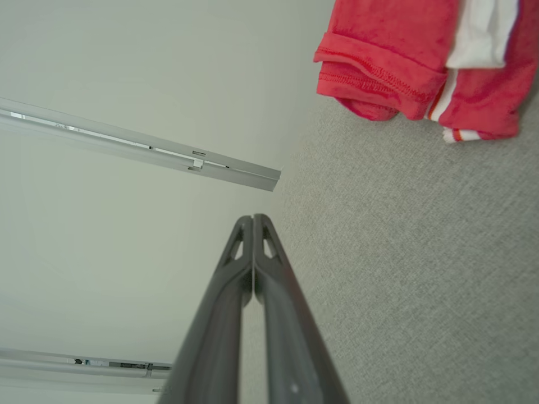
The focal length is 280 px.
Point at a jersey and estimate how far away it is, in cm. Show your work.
Location: (389, 55)
Edge pixels: (320, 71), (535, 71)
Apparent size = 535 - 320 = 215 px
Real size ≈ 14.3 cm
Depth = focal length * real size / apparent size = 280 * 14.3 / 215 = 18.6 cm
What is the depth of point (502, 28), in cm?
11.6
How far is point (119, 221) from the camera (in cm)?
87.7
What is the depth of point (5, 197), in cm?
79.9
